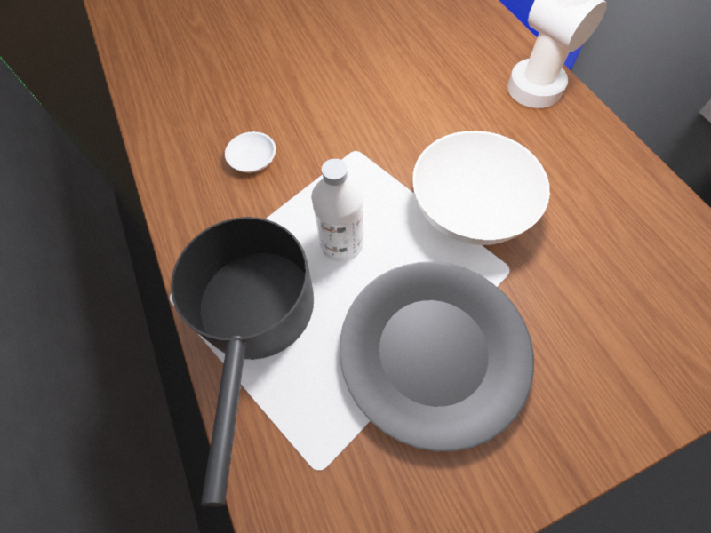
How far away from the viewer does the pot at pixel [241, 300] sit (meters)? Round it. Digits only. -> 0.62
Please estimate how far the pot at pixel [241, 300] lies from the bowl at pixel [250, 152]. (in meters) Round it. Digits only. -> 0.28
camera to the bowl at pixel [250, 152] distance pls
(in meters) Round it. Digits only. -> 0.74
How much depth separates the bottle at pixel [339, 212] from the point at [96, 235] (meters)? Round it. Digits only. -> 0.72
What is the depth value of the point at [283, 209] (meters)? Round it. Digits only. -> 0.69
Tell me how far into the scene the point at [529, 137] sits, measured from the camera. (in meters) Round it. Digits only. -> 0.75
